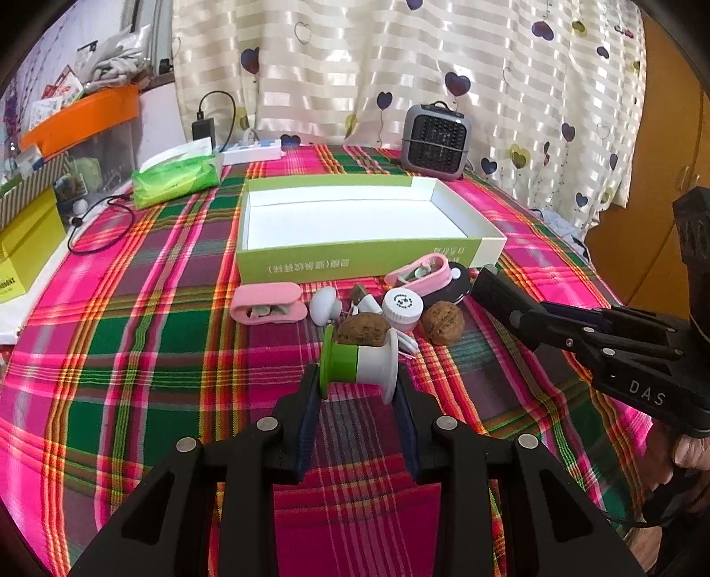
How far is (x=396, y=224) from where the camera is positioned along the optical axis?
293mm

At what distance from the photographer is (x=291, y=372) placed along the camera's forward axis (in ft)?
0.512

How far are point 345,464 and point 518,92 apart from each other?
84.4cm

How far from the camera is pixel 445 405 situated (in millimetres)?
149

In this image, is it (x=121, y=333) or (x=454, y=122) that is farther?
(x=454, y=122)

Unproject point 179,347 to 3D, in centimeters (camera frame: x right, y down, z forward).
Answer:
(-11.9, 3.1, 15.5)

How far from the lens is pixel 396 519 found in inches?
3.95

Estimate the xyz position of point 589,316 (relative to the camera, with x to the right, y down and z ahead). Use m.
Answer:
(0.154, 0.010, 0.130)

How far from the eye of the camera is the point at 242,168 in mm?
405

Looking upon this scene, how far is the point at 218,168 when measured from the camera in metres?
0.326

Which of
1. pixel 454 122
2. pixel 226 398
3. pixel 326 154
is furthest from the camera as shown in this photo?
pixel 326 154

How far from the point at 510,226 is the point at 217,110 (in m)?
0.600

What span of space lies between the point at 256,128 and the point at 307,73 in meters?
0.164

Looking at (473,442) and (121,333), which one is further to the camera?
(121,333)

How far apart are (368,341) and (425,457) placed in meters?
0.089

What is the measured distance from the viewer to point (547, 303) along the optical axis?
16.1 cm

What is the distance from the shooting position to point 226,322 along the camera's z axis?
0.576ft

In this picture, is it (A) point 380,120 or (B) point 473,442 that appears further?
(A) point 380,120

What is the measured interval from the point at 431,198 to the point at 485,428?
0.988 ft

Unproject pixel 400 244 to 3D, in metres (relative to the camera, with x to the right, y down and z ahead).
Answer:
(0.035, -0.043, 0.202)

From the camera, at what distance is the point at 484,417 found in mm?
144

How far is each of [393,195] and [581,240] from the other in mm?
580

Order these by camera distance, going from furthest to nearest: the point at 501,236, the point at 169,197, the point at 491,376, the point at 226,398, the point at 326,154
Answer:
the point at 326,154 > the point at 169,197 > the point at 501,236 > the point at 491,376 > the point at 226,398
